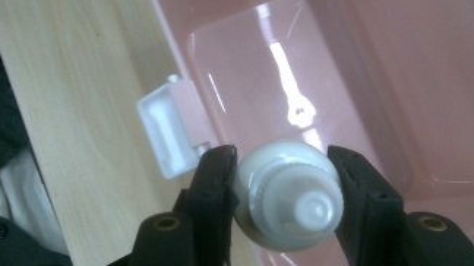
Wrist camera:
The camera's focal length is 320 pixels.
the depth move for the latch to reach the white bottle, relative to the camera, is closer
In this picture, the white bottle is positioned, with respect to the latch, to the right.
Looking at the image, the white bottle is positioned relative to the latch in this vertical direction: down.
